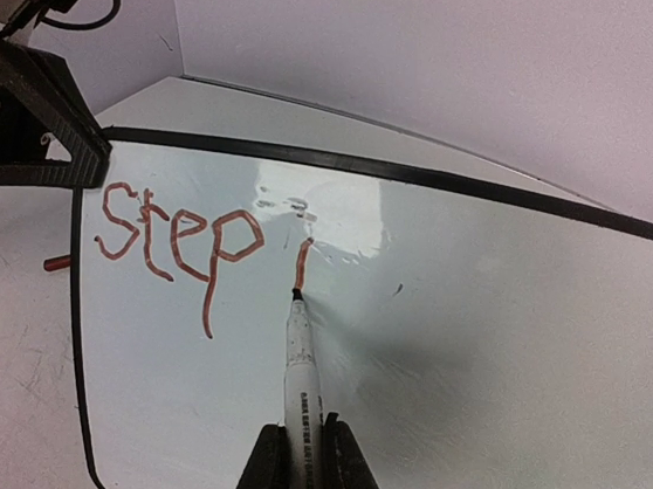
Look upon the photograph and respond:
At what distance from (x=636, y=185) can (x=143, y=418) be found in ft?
1.945

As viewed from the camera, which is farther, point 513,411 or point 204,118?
point 204,118

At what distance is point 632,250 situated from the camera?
0.114m

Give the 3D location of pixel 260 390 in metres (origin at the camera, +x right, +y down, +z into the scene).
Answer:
(-0.025, 0.056, 0.147)

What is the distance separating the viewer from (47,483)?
0.199 meters

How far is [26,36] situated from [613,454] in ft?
1.135

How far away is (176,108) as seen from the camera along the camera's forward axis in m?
0.600

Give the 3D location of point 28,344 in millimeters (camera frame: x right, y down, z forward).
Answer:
(-258, 89, 276)

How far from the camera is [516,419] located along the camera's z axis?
0.443ft

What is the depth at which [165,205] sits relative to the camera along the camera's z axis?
0.138 meters

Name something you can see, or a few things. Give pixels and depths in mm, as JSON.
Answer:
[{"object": "marker", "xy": [300, 378], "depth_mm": 103}, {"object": "single short downstroke", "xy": [301, 263], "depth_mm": 134}]

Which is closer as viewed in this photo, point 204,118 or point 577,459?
point 577,459

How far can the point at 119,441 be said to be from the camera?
0.167m

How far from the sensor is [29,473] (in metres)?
0.201

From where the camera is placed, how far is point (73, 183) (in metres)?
0.138

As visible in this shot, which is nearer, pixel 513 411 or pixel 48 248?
pixel 513 411

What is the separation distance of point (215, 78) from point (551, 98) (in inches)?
23.47

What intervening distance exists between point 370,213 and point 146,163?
0.083 meters
